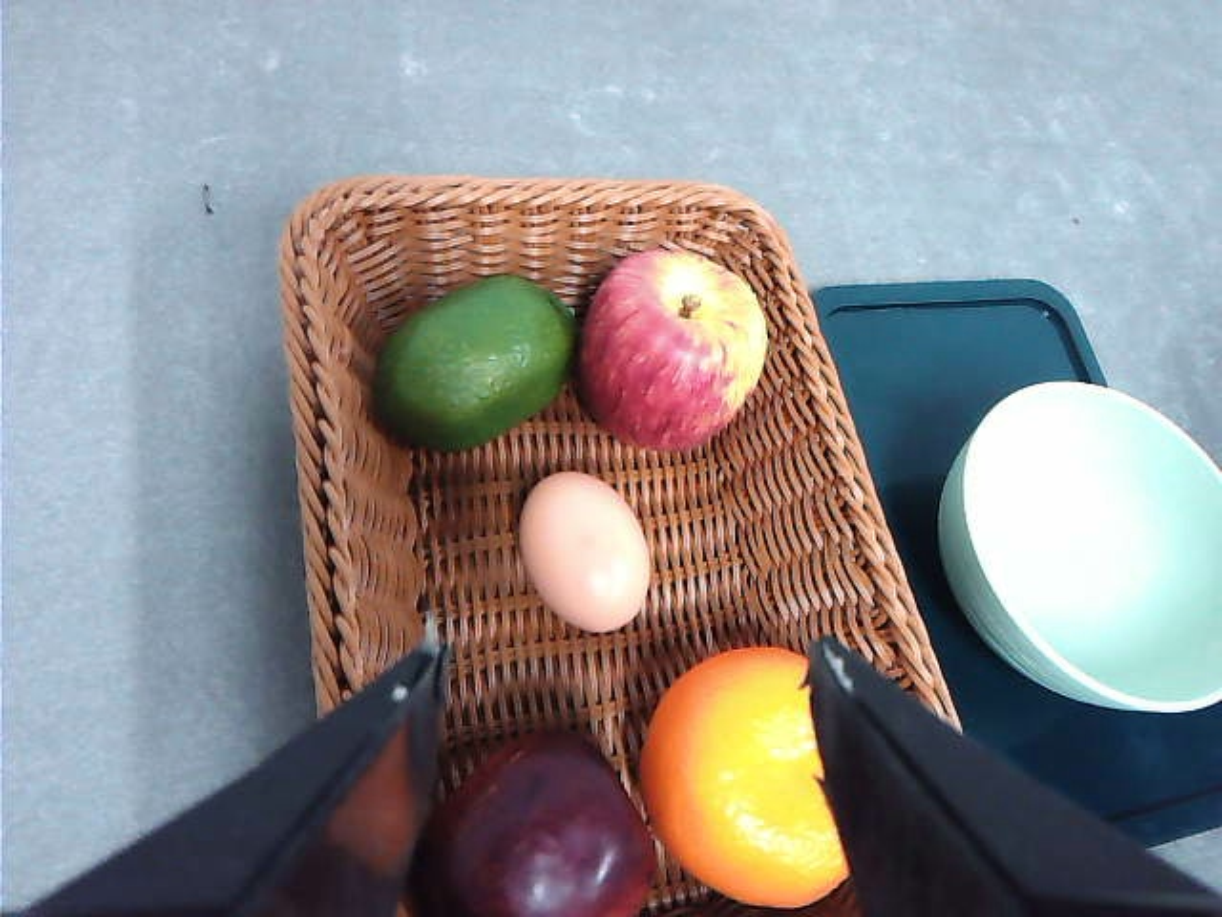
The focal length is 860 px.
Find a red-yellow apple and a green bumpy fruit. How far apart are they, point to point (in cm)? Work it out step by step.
Red-yellow apple: at (676, 333), depth ≈ 30.7 cm
Green bumpy fruit: at (482, 358), depth ≈ 30.2 cm
Difference across the image ≈ 6.9 cm
Depth difference = 30.7 − 30.2 = 0.5 cm
Distance = √(difference across the image² + depth difference²) = √(6.9² + 0.5²) = 6.9 cm
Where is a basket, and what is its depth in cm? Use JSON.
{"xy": [766, 530], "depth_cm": 34.9}
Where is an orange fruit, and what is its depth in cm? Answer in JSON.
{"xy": [732, 768], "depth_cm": 26.2}
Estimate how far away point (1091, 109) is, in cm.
56.9
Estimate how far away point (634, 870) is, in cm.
24.8
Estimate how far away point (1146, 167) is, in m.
0.557
